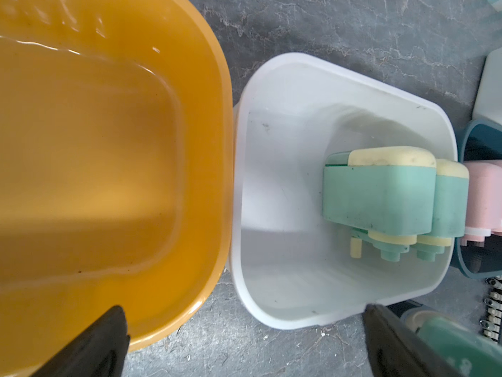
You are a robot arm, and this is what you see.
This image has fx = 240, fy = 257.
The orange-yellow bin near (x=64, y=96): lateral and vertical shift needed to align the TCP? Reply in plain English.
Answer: 10.9 cm to the left and 6.7 cm up to line up with the orange-yellow bin near (x=64, y=96).
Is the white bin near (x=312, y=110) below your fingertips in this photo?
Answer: No.
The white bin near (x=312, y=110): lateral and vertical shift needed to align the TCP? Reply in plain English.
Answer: 6.4 cm to the right and 4.6 cm up to line up with the white bin near (x=312, y=110).
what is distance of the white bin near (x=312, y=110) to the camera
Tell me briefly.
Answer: Its depth is about 22.1 cm.
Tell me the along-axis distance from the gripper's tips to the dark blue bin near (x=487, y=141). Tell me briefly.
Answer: I'd say 24.9 cm.
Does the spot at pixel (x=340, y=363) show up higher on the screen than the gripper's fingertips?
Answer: No.
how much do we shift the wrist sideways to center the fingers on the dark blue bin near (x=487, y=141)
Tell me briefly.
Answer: 32.8 cm to the right or so.
